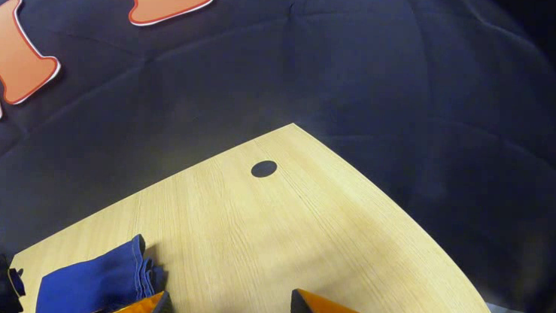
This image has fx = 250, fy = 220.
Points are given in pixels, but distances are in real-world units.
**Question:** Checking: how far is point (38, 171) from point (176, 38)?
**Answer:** 447 mm

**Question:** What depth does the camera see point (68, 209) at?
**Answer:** 429 mm

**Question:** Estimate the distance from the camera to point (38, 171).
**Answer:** 339 mm

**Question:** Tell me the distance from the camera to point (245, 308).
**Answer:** 250 mm

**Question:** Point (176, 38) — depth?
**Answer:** 364 mm

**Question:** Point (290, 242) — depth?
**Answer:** 333 mm

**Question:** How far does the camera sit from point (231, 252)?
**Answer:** 332 mm

